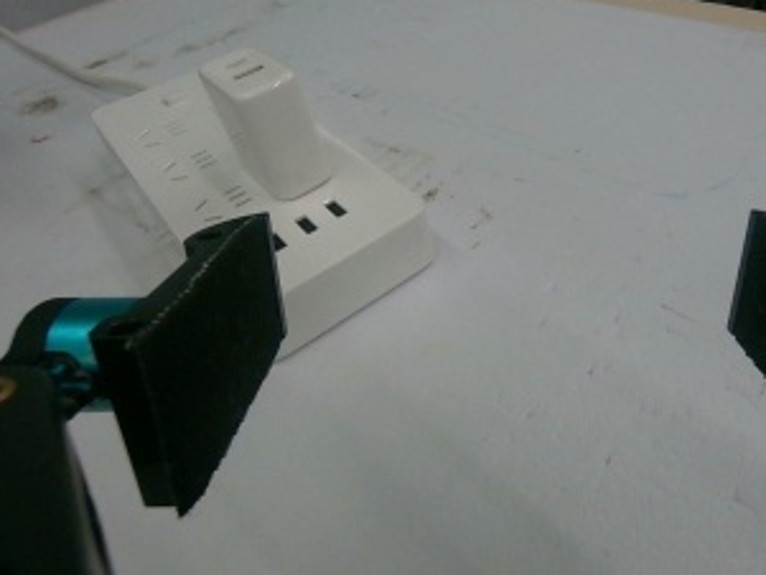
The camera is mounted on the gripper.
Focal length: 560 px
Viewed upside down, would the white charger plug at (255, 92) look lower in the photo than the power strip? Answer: yes
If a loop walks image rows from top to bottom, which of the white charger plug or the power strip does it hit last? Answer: the power strip
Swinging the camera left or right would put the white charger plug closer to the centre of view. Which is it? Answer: left
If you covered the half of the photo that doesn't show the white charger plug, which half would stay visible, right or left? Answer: left
